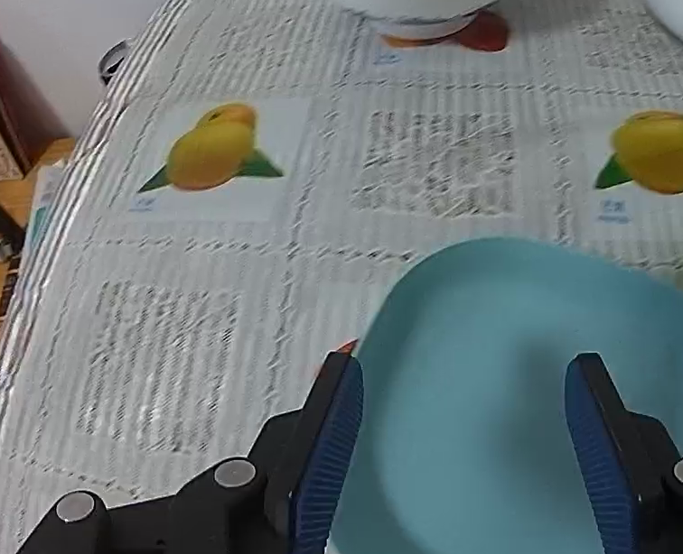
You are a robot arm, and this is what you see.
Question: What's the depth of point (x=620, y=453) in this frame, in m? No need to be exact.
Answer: The depth is 0.08 m.

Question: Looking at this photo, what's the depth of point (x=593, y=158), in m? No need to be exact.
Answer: Point (x=593, y=158) sits about 0.25 m away.

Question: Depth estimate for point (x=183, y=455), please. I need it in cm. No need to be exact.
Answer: Roughly 22 cm from the viewpoint.

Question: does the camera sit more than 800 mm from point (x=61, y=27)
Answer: nope

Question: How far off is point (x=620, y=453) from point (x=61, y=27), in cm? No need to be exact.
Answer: Approximately 63 cm.

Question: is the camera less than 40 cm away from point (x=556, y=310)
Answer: yep

